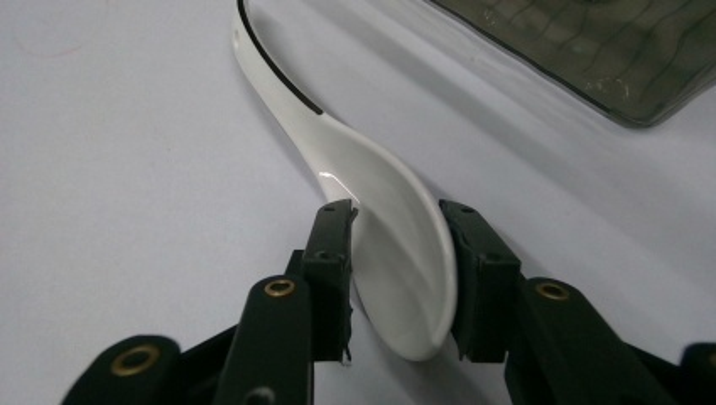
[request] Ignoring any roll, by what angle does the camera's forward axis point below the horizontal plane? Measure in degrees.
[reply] 72°
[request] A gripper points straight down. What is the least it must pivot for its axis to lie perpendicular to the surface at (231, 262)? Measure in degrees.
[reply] 0°
